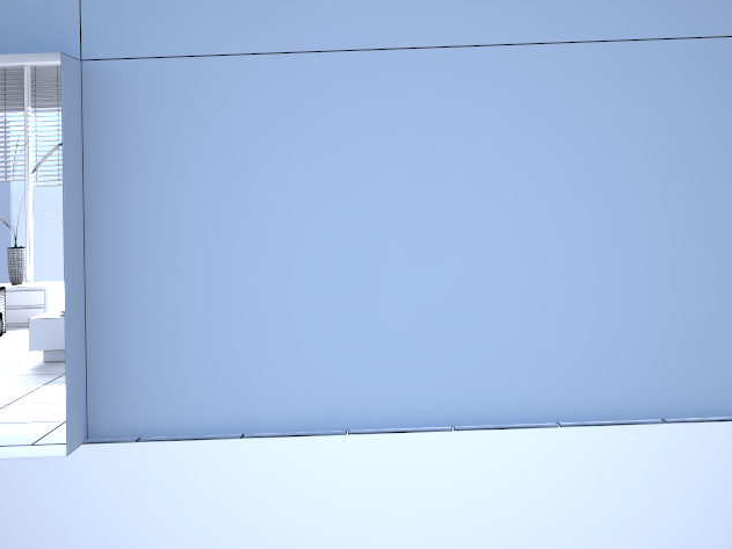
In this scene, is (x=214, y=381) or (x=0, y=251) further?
(x=0, y=251)

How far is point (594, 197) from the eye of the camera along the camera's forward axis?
598 centimetres

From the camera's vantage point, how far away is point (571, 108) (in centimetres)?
595

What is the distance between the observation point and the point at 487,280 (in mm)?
6044

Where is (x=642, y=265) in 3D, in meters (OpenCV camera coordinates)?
(1.62, -0.05, 6.00)

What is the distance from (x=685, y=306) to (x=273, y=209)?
248 cm

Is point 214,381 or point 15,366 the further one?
point 15,366

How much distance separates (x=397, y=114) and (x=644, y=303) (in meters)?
1.82

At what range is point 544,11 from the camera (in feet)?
19.4

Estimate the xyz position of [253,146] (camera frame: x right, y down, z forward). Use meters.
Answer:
(-0.67, -0.75, 6.03)

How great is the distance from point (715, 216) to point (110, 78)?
3.67 metres

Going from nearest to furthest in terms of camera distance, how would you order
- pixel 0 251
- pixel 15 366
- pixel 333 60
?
pixel 333 60 < pixel 15 366 < pixel 0 251

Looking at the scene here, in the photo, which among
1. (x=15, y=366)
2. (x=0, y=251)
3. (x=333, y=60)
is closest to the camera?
(x=333, y=60)

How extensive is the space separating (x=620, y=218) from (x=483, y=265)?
85cm

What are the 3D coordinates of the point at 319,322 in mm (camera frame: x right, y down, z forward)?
(-270, 274, 6101)

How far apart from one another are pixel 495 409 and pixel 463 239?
997 mm

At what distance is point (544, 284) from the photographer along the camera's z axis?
603 cm

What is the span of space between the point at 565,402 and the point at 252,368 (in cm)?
183

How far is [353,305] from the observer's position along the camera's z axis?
20.0 ft

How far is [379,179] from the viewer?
6021mm

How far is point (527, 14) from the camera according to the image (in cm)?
591

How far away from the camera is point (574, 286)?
603cm

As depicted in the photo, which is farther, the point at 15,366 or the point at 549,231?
the point at 15,366
